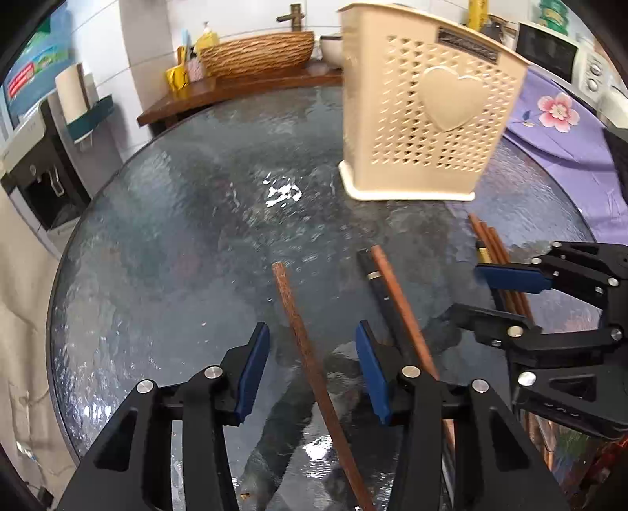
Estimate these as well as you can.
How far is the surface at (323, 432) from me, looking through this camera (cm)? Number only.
10.2
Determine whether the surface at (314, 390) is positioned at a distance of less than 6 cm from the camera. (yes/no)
No.
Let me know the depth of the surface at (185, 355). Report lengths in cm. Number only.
12.4
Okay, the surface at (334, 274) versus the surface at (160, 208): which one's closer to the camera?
surface at (334, 274)
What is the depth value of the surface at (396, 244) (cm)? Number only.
16.9
